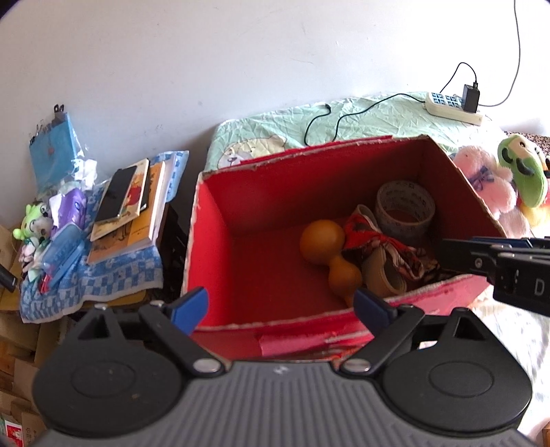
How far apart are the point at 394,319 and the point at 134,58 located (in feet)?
2.40

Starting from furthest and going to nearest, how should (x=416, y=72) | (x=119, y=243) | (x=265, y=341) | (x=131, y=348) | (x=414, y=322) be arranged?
(x=416, y=72)
(x=119, y=243)
(x=265, y=341)
(x=414, y=322)
(x=131, y=348)

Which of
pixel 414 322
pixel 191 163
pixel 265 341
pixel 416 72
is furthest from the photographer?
pixel 191 163

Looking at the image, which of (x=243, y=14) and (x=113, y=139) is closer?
(x=243, y=14)

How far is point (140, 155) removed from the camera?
0.69 meters

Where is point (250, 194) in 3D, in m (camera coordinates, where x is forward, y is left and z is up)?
(0.322, 0.043, 0.044)

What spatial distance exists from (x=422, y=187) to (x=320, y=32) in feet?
1.53

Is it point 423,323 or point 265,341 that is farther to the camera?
point 265,341

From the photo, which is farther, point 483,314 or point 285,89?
point 285,89

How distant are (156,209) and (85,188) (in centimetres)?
36.3

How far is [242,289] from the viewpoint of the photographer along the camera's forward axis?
333mm

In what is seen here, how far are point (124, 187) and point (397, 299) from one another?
0.57 meters

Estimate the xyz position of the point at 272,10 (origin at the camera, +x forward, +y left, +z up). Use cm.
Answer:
(43.5, 2.8, 50.6)

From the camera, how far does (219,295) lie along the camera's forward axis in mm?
270

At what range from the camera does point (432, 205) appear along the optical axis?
0.966 ft

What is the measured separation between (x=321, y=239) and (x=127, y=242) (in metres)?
0.37

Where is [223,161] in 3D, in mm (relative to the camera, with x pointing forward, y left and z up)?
(529, 130, 145)

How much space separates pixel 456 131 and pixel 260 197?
0.51 metres

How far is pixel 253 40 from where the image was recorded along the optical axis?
0.49 m

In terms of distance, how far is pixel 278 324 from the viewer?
6.65 inches

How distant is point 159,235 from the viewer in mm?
447

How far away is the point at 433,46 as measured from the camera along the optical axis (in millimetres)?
492

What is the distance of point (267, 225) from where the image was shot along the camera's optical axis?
37.5 centimetres
